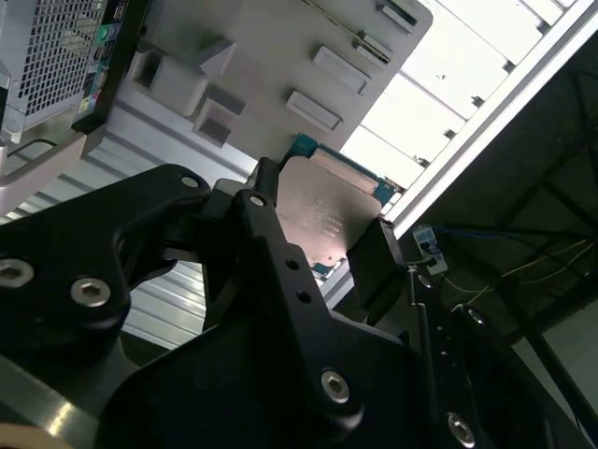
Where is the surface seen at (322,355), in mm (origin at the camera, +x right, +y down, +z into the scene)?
(4, 23, 65)

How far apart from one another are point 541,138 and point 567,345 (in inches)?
26.41

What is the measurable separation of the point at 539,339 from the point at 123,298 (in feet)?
4.882

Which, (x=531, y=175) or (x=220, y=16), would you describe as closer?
(x=220, y=16)

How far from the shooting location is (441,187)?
418 mm

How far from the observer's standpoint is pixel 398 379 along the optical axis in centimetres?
7.9

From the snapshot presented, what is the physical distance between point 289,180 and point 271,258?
6.0cm

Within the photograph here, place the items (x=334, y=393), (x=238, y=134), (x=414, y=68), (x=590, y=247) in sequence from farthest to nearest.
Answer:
(x=590, y=247) > (x=238, y=134) > (x=414, y=68) > (x=334, y=393)

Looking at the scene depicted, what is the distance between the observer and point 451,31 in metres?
0.338

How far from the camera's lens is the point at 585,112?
112.8cm

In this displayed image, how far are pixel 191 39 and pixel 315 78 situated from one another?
4.76 inches

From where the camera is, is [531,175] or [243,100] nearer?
[243,100]

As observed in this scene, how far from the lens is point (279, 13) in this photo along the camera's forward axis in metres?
0.327

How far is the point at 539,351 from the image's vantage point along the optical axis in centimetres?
120.0

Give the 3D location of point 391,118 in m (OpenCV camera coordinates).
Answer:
(0.097, -0.107, 0.380)

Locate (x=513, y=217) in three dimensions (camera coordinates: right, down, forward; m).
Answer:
(0.776, -0.018, 1.319)

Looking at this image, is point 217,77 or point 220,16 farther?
point 217,77

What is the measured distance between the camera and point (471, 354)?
0.103m

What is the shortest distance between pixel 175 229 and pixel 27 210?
0.468 m

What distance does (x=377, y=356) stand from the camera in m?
0.082

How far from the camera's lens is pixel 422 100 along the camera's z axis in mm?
371

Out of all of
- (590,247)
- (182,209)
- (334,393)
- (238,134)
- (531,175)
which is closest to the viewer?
(334,393)

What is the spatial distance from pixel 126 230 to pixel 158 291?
18.84 inches
